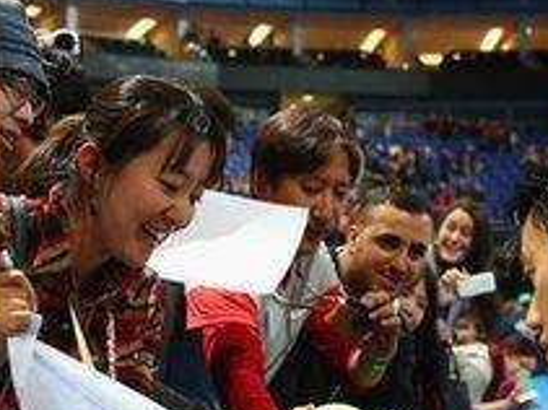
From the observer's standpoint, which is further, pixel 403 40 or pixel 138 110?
pixel 403 40

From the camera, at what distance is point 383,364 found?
383 centimetres

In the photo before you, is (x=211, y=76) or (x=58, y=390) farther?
(x=211, y=76)

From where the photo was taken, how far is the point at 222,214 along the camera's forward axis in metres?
3.23

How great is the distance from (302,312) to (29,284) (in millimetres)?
1517

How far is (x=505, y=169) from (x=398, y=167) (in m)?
5.03

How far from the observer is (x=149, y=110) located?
2593 millimetres

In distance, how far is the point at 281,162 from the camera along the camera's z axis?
3.67 m

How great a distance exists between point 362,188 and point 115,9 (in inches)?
1211

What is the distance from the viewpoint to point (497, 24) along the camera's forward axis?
3819cm

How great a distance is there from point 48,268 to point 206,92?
51 centimetres

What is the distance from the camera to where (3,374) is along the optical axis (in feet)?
7.73

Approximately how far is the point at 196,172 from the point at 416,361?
7.53ft

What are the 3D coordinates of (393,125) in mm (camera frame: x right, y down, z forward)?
(2505, -1674, 32950)

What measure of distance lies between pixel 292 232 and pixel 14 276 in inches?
42.9

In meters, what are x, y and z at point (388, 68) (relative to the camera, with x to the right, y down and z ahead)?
(2.57, -3.09, 35.35)

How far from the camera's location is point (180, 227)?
2.62 metres

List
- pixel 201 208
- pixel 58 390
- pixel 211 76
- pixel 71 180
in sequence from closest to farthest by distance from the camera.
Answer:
pixel 58 390, pixel 71 180, pixel 201 208, pixel 211 76

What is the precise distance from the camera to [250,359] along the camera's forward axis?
3297 mm

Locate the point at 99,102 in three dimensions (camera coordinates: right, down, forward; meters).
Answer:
(-0.30, -0.18, 2.65)

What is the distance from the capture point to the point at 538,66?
36285 mm

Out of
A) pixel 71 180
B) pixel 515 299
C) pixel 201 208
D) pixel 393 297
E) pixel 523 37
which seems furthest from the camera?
pixel 523 37

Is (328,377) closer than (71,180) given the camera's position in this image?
No
